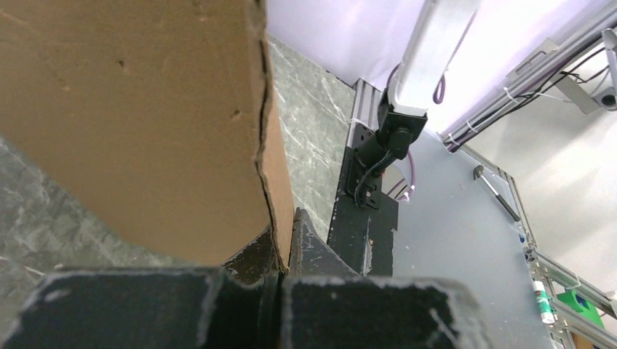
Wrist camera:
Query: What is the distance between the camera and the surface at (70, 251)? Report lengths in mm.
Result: The camera sees the surface at (70, 251) at a depth of 287 mm.
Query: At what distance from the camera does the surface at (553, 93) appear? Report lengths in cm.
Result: Seen from the camera, the surface at (553, 93) lies at a depth of 76.6 cm.
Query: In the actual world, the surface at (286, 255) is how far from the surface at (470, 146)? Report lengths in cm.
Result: The real-world distance between the surface at (286, 255) and the surface at (470, 146) is approximately 95.3 cm.
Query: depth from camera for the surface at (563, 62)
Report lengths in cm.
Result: The surface at (563, 62) appears at a camera distance of 62.3 cm.
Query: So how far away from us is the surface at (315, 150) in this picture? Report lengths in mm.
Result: From where the picture was taken, the surface at (315, 150) is about 547 mm away.
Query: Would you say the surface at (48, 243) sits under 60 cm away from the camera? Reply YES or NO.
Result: YES
